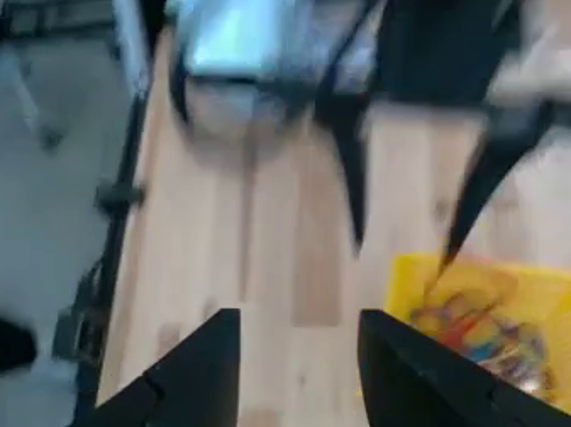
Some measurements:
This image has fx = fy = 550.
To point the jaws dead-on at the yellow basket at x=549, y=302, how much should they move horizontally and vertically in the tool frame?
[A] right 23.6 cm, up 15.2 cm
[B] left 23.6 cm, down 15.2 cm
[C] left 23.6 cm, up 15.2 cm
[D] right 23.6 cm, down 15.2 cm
D
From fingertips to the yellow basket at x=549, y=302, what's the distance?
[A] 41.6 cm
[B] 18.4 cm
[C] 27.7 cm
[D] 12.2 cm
A
